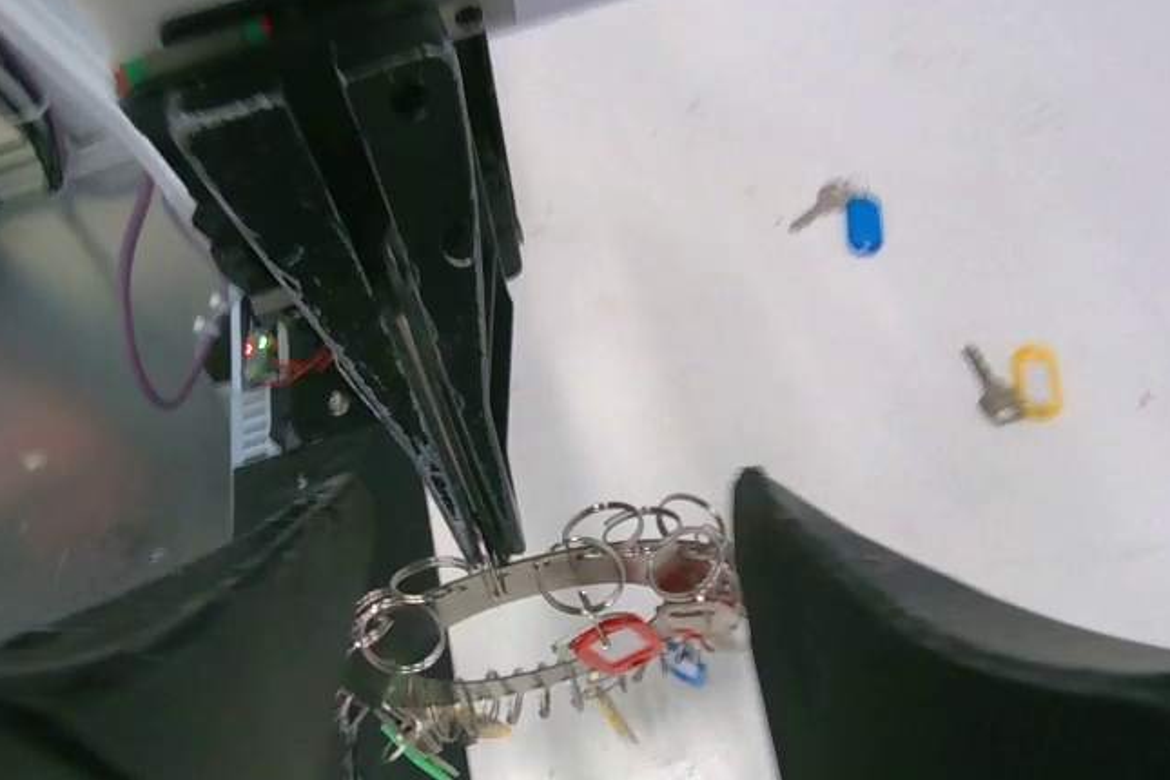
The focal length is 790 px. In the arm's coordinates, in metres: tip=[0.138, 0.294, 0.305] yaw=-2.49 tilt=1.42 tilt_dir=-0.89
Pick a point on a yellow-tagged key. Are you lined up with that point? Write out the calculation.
Yellow-tagged key: at (1038, 380)
Spot straight below the gripper: (659, 719)
Error right in the image ≈ 0.230 m
Error up in the image ≈ 0.176 m
Image right, in the arm's axes = (cos(yaw), sin(yaw)) = (cos(-2.49), sin(-2.49)) = (-0.795, -0.606)
Image up, in the arm's axes = (-sin(yaw), cos(yaw)) = (0.606, -0.795)
Move = error right × image right + error up × image up = 0.230 × (-0.795, -0.606) + 0.176 × (0.606, -0.795) = (-0.076, -0.279) m
Target = tip + move = (0.138, 0.294) + (-0.076, -0.279) = (0.062, 0.015) m
Length of the move = √((-0.076)² + (-0.279)²) = 0.289 m
Lined up (within 0.02 m)? 0.289 ≥ 0.02, so no
